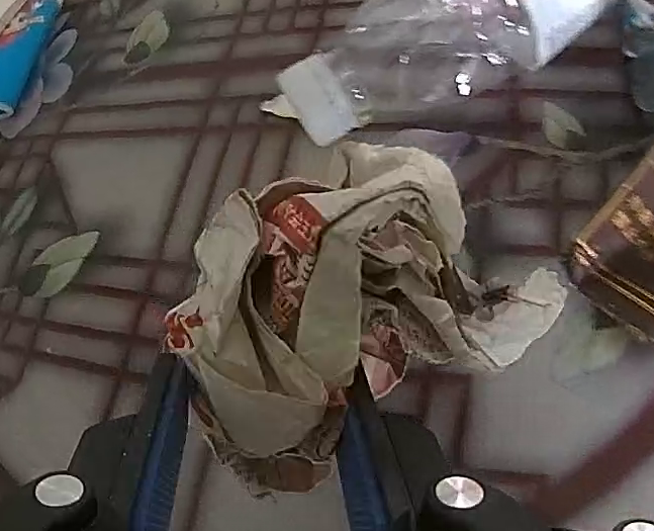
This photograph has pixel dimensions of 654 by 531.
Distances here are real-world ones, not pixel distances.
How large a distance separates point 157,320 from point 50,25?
0.736ft

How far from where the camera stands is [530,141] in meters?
0.22

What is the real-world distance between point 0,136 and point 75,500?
0.963 feet

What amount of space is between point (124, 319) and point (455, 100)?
151mm

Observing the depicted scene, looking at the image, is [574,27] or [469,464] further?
[574,27]

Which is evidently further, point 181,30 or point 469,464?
point 181,30

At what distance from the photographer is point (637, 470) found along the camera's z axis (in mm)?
159

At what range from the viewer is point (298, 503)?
18.1 cm

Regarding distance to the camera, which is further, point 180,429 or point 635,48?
point 635,48

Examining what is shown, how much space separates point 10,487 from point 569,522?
19.6 centimetres

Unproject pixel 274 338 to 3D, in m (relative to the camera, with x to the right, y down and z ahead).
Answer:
(-0.008, 0.012, 0.099)

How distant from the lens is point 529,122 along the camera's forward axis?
0.22 metres

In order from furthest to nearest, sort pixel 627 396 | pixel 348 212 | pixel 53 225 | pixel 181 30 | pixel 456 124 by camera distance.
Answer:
pixel 181 30, pixel 53 225, pixel 456 124, pixel 627 396, pixel 348 212

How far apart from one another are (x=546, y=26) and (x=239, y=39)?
152 mm

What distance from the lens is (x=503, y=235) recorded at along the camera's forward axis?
0.20m

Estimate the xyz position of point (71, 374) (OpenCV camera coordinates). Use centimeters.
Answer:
(-9.7, 4.3, 22.3)

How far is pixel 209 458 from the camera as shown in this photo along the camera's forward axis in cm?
19.4

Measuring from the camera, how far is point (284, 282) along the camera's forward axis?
0.333ft

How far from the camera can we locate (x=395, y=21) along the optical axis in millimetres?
206

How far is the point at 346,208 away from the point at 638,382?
4.93 inches

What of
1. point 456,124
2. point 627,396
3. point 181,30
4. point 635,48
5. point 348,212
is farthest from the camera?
point 181,30

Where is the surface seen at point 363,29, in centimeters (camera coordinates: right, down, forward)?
(1.4, -8.4, 21.2)

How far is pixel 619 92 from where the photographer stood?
0.710ft
